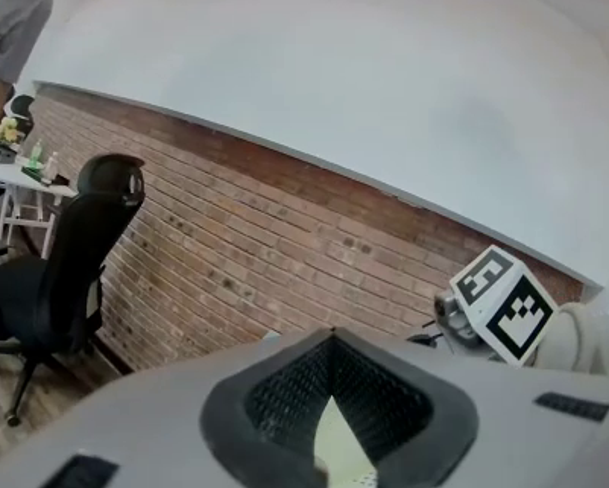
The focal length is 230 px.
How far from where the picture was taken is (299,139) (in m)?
0.755

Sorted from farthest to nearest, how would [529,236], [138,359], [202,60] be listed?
[138,359], [202,60], [529,236]

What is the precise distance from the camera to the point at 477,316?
0.141 meters

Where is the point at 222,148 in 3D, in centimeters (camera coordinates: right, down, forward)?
(-38.0, -42.6, 96.9)

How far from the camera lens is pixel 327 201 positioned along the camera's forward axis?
869mm

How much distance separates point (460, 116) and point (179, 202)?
1.231 metres

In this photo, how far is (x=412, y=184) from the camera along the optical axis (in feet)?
2.223

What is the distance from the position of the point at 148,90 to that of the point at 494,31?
1765 mm

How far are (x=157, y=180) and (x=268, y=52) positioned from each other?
804 millimetres

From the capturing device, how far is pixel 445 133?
65.4cm

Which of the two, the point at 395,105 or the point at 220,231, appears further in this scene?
the point at 220,231

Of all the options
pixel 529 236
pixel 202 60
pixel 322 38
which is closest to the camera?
pixel 529 236

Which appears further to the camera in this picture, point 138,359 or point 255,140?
point 138,359

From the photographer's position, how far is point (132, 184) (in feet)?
2.370

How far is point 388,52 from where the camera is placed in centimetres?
69.5

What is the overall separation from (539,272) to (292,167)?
1.142 meters

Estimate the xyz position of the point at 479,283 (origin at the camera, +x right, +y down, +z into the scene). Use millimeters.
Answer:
(150, 38, 167)

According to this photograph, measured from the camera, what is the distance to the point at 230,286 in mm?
935

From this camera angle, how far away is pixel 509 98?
0.594m

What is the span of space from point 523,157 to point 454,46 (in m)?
0.558

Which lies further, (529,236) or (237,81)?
(237,81)

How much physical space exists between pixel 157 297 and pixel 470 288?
121.1 centimetres

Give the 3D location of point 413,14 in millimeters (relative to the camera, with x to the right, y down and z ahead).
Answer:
(476, -1041, 671)
